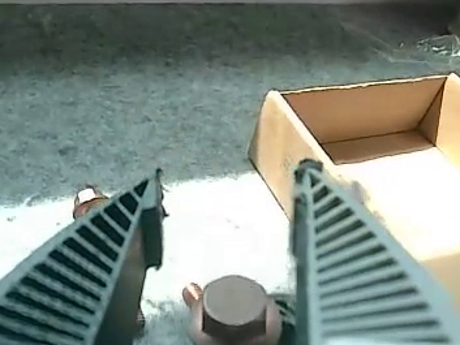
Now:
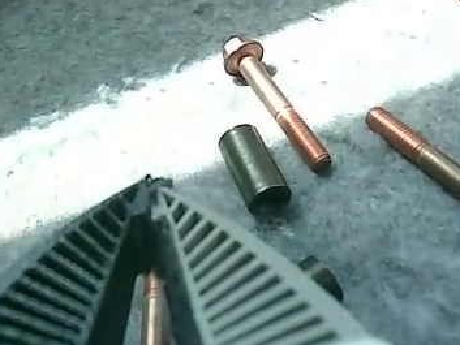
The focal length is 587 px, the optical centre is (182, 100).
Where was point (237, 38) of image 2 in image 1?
[92, 189]
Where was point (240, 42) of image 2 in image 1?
[93, 194]
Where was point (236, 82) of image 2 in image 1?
hidden
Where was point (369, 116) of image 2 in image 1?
[185, 290]
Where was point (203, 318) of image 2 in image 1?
on the gripper
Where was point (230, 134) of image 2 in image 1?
hidden
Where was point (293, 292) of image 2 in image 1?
on the gripper
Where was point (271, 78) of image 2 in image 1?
hidden
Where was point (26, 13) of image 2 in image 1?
out of view
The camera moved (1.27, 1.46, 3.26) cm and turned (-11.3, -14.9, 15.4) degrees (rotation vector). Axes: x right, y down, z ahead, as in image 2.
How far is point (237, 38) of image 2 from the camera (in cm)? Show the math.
In image 1: (92, 189)
Lens distortion: small
With the camera's turn undone = (92, 189) rotated by (11.3, 14.9, -15.4) degrees = (255, 73)
Disparity in y = 73 - 38 = 35 px
Pixels from centre = 73 - 100 = -27 px
Depth = (focal length * move down - pixels from centre * move ahead) / disparity = (587 * 1.46 - (-27) * 3.26) / 35 = (857.02 - (-88.02)) / 35 = 945.04 / 35 = 27.0 cm
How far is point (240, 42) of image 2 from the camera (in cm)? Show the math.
In image 1: (93, 194)
Lens distortion: small
With the camera's turn undone = (93, 194) rotated by (11.3, 14.9, -15.4) degrees = (258, 78)
Disparity in y = 78 - 42 = 36 px
Pixels from centre = 78 - 100 = -22 px
Depth = (focal length * move down - pixels from centre * move ahead) / disparity = (587 * 1.46 - (-22) * 3.26) / 36 = (857.02 - (-71.72)) / 36 = 928.74 / 36 = 25.8 cm
